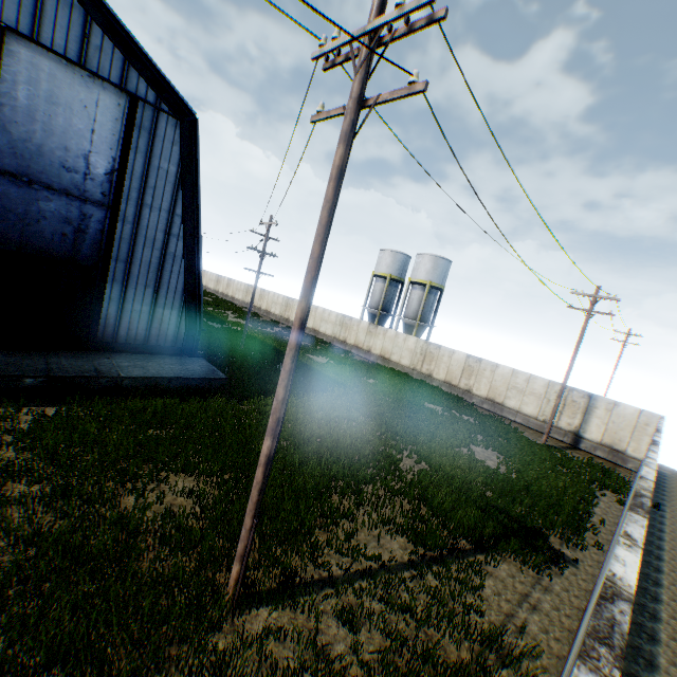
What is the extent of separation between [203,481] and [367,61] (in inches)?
357

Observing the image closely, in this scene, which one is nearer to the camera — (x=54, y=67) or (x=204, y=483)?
(x=204, y=483)

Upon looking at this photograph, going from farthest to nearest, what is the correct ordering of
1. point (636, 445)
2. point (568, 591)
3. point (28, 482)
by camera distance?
point (636, 445)
point (568, 591)
point (28, 482)

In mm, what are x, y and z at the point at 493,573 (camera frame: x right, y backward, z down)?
(3881, -8477, 5894)

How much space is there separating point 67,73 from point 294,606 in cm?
1788

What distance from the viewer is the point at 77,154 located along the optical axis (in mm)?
12844

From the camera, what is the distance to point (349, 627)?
5945mm

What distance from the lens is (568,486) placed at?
14.9m

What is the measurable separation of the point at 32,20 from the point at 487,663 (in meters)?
21.5

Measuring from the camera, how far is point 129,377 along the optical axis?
12977 millimetres

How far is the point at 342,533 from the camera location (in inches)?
332

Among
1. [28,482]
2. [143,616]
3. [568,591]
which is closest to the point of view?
[143,616]

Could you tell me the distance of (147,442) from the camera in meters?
9.83

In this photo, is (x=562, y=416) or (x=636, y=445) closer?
(x=636, y=445)

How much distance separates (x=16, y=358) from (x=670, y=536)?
2524 cm

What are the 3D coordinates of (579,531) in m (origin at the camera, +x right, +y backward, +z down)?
(7.95, -11.19, 6.38)

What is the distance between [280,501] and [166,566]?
2950mm

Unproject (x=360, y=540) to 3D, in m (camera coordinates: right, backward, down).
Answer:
(0.54, -8.42, 5.01)

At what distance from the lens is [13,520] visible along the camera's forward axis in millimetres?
5895

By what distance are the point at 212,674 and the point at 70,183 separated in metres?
15.8

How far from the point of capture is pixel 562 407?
22859 mm

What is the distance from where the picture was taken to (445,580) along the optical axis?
7.76 meters
